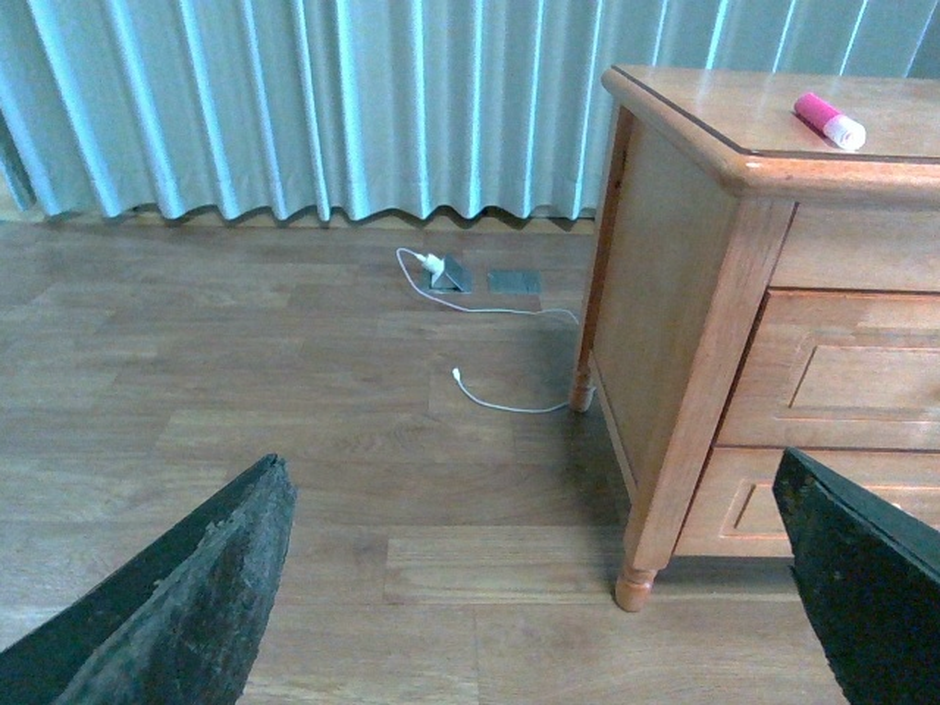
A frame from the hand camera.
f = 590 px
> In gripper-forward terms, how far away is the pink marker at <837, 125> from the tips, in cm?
33.4 cm
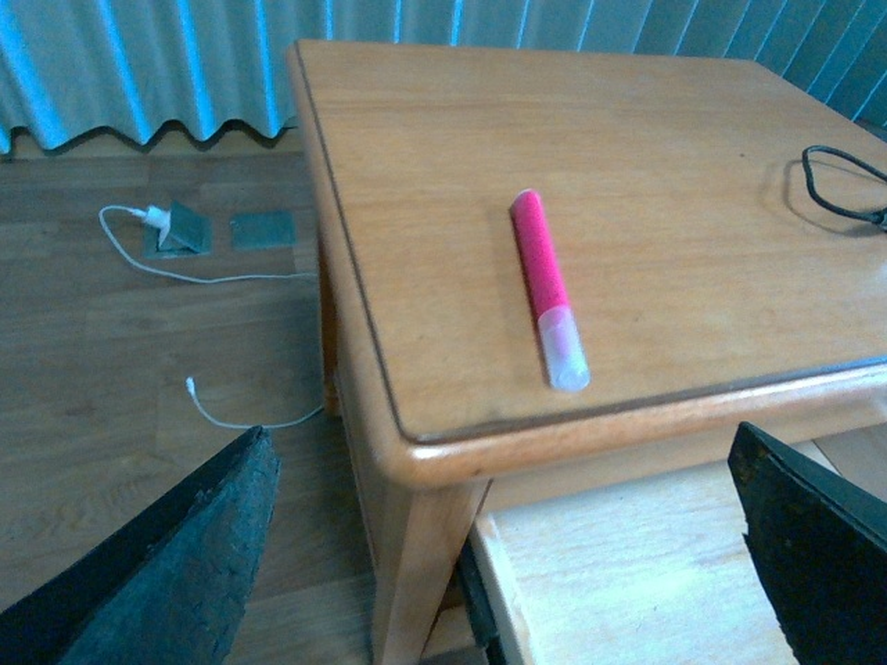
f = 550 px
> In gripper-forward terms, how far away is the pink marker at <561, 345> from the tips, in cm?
12.8 cm
